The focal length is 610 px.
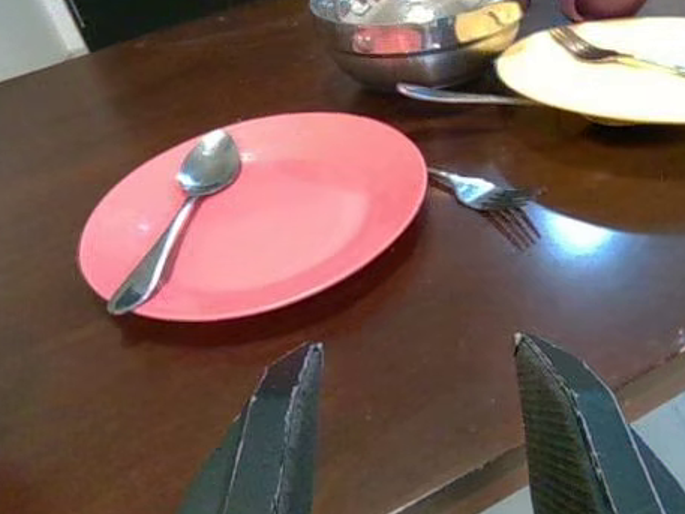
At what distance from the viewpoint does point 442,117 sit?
442 millimetres

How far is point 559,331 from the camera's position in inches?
10.68

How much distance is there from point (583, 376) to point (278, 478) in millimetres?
47

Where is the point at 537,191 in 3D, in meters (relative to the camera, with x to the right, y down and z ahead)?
(0.114, -0.038, 0.353)

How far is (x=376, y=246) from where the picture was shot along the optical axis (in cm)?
31.5

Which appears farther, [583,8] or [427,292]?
[583,8]

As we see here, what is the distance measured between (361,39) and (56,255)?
24.9cm

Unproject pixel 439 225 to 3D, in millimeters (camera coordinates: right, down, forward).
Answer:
(55, -18, 345)

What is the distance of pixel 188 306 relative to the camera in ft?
1.021

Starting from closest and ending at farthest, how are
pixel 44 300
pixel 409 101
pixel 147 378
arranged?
pixel 147 378, pixel 44 300, pixel 409 101

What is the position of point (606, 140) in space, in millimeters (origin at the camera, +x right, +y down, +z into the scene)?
(168, -74, 383)

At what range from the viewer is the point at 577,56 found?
45.9cm

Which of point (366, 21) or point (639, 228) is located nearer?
point (639, 228)

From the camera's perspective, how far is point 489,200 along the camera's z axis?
35.3cm

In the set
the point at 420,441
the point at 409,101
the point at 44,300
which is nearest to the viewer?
the point at 420,441

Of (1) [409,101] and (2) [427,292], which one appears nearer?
(2) [427,292]

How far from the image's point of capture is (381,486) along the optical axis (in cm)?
22.9

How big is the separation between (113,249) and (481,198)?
0.217 m

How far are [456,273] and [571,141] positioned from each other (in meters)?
0.143

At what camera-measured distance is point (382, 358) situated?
0.277 m

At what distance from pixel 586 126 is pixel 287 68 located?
0.288 metres

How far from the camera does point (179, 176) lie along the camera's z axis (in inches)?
16.17

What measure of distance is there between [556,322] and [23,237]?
13.70 inches
